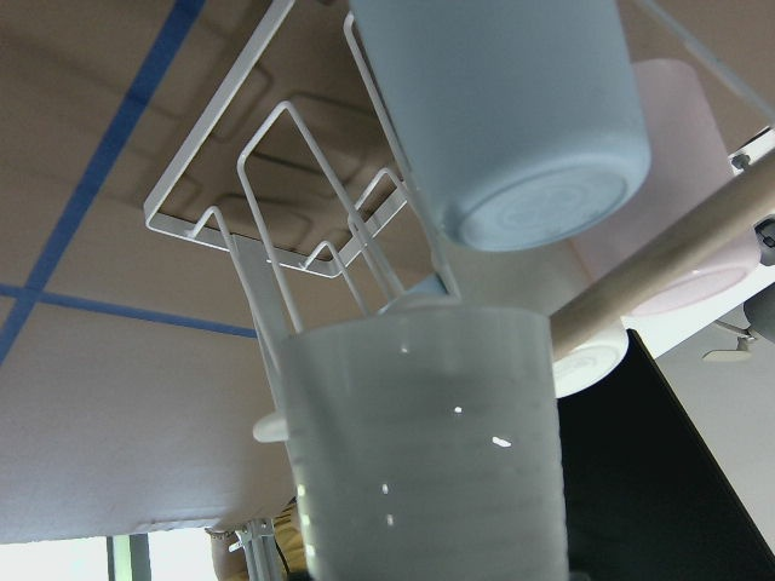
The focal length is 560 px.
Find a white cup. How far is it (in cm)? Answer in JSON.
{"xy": [424, 444], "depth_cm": 10.9}
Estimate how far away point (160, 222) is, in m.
0.305
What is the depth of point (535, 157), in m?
0.124
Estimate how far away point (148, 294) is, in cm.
35.7
